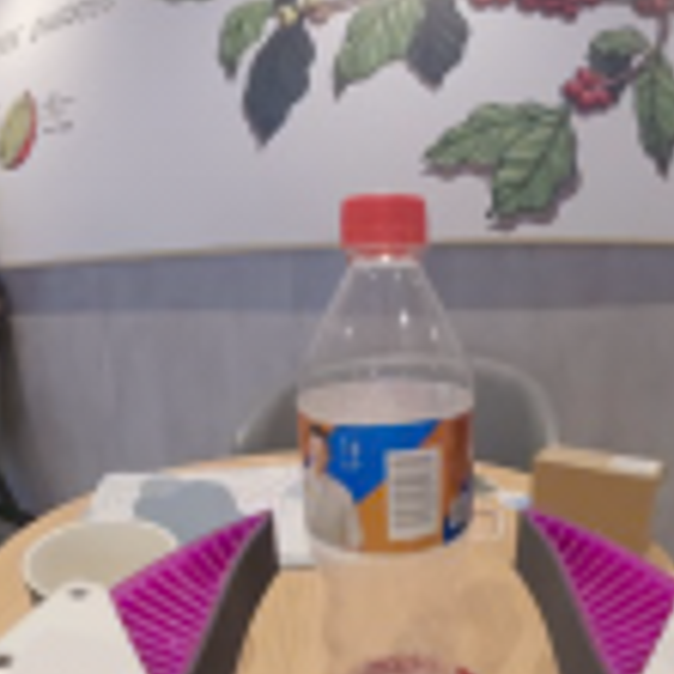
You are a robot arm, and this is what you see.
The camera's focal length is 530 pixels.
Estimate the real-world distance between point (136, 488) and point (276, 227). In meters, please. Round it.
roughly 0.93 meters
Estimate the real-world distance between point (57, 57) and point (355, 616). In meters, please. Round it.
roughly 1.88 meters
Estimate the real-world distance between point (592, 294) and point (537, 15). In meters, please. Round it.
roughly 0.75 meters
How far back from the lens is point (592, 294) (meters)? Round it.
roughly 1.24 meters
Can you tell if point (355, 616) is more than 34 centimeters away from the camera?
no
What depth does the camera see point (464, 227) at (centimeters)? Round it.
roughly 125 centimeters
